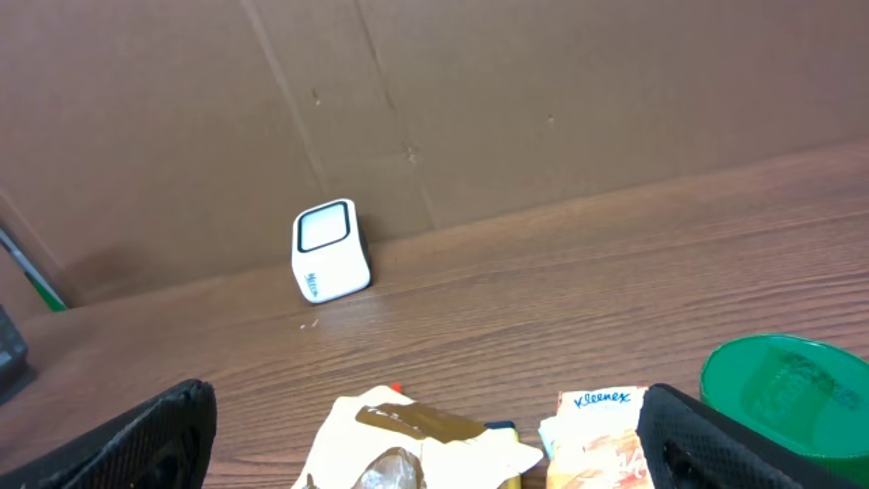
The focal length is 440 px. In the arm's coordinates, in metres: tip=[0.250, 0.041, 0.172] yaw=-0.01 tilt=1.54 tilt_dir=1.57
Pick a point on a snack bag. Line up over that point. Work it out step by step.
Snack bag: at (422, 455)
Where the gripper would land: below the picture
Offset right in the picture ~ -0.048 m
Offset up in the picture ~ 0.100 m
Picture right, in the arm's axes = (cos(yaw), sin(yaw)) = (cos(-0.01), sin(-0.01)) = (1.000, -0.010)
Picture up, in the arm's axes = (-sin(yaw), cos(yaw)) = (0.010, 1.000)
Move = offset right * picture right + offset up * picture up = -0.048 * (1.000, -0.010) + 0.100 * (0.010, 1.000) = (-0.047, 0.100) m
Goal = tip + move = (0.250, 0.041) + (-0.047, 0.100) = (0.203, 0.141) m
Length of the move = sqrt((-0.047)**2 + 0.100**2) = 0.110 m
Lined up already (within 0.02 m)? 0.110 >= 0.02, so no
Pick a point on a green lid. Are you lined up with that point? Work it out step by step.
Green lid: at (796, 394)
Where the gripper would land: below the picture
Offset right in the picture ~ 0.120 m
Offset up in the picture ~ 0.058 m
Picture right, in the arm's axes = (cos(yaw), sin(yaw)) = (cos(-0.01), sin(-0.01)) = (1.000, -0.010)
Picture up, in the arm's axes = (-sin(yaw), cos(yaw)) = (0.010, 1.000)
Move = offset right * picture right + offset up * picture up = 0.120 * (1.000, -0.010) + 0.058 * (0.010, 1.000) = (0.121, 0.057) m
Goal = tip + move = (0.250, 0.041) + (0.121, 0.057) = (0.371, 0.098) m
Length of the move = sqrt(0.121**2 + 0.057**2) = 0.134 m
Lined up (within 0.02 m)? 0.134 >= 0.02, so no
